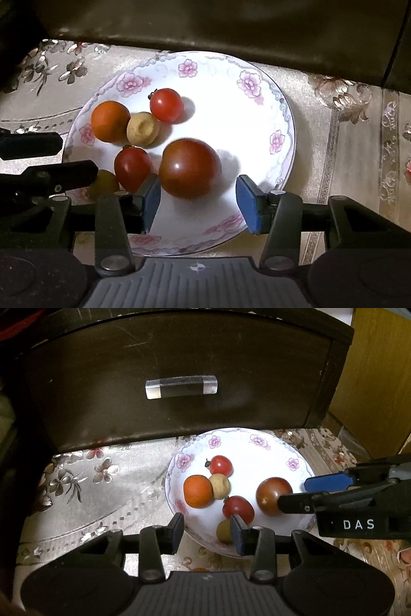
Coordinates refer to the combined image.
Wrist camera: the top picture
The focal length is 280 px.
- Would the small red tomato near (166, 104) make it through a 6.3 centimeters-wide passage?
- yes
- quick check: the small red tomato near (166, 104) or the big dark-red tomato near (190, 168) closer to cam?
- the big dark-red tomato
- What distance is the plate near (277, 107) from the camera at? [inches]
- 7.9 inches
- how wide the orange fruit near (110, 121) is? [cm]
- 3.1 centimeters
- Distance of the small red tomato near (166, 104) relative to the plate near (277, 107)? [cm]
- 8.8 centimeters
